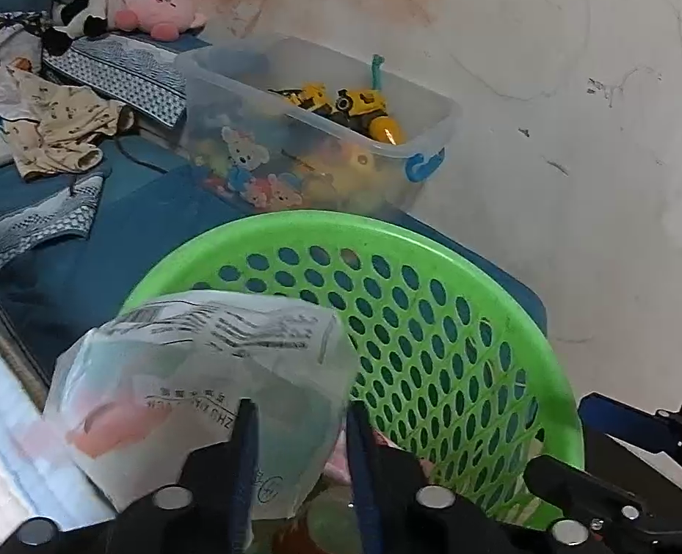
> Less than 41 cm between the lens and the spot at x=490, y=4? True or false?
False
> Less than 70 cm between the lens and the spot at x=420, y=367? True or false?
True
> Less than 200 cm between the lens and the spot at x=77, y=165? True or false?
True
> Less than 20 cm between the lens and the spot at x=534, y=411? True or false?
False
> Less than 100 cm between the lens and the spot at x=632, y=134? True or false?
True
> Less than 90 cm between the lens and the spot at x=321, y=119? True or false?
True
